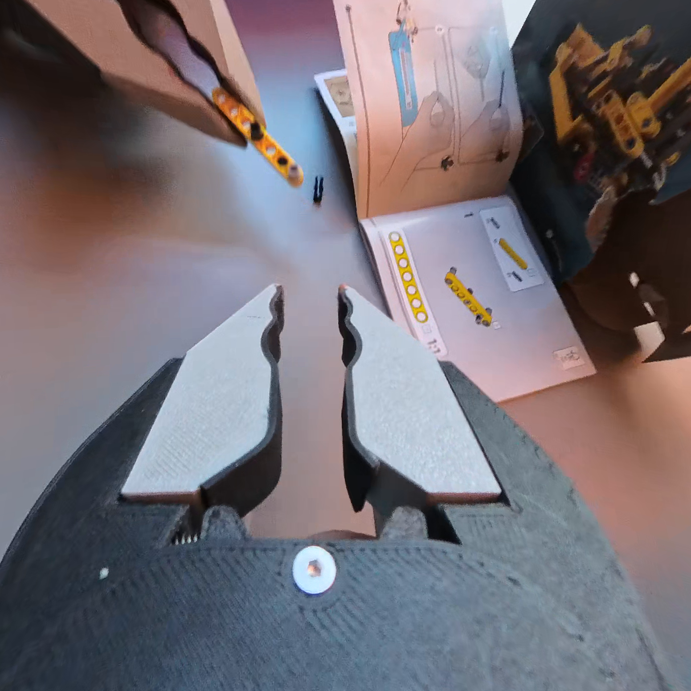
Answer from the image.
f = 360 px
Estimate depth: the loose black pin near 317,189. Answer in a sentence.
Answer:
The loose black pin near 317,189 appears at a camera distance of 20.9 centimetres.
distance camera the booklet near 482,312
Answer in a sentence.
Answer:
The depth of the booklet near 482,312 is 20.9 centimetres.
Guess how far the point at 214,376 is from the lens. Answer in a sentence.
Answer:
The point at 214,376 appears at a camera distance of 8.7 centimetres.
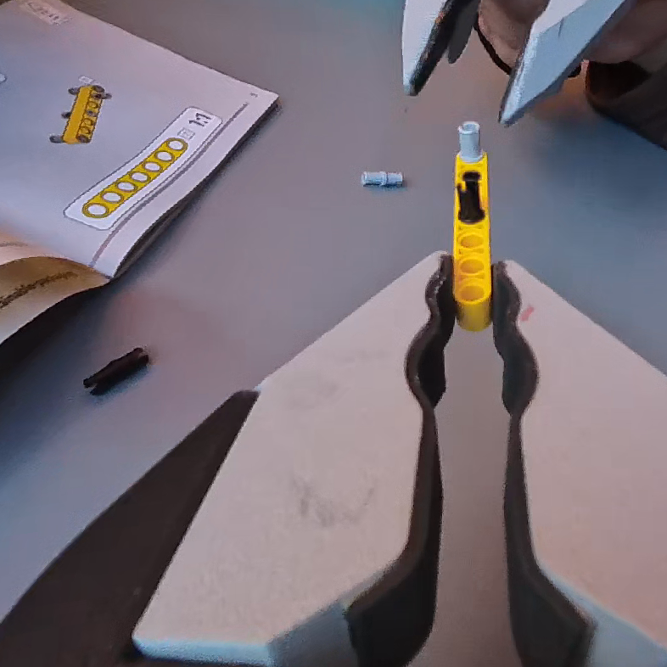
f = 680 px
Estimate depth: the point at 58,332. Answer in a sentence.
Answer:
The point at 58,332 appears at a camera distance of 20.4 centimetres.
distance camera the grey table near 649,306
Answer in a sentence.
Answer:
The depth of the grey table near 649,306 is 26.4 centimetres.
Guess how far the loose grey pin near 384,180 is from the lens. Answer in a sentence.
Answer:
The loose grey pin near 384,180 appears at a camera distance of 27.2 centimetres.
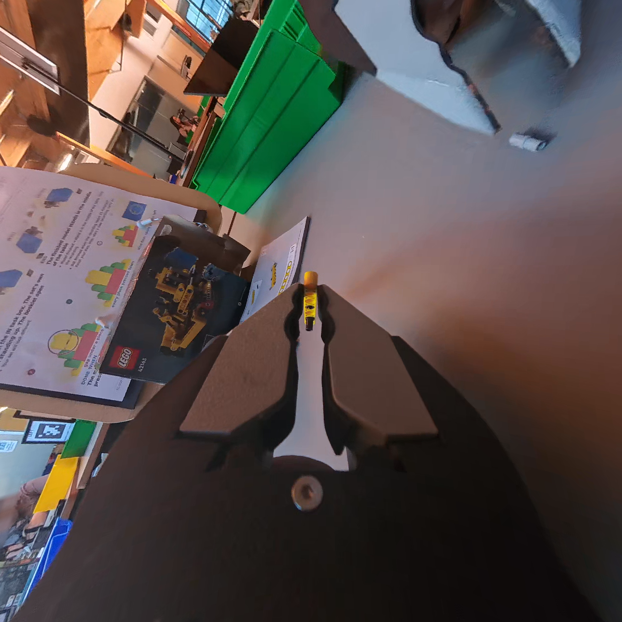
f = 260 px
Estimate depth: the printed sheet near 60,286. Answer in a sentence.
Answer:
The printed sheet near 60,286 appears at a camera distance of 32.6 centimetres.
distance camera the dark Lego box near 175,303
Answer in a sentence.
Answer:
The depth of the dark Lego box near 175,303 is 28.0 centimetres.
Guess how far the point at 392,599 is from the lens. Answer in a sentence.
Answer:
The point at 392,599 appears at a camera distance of 3.8 centimetres.
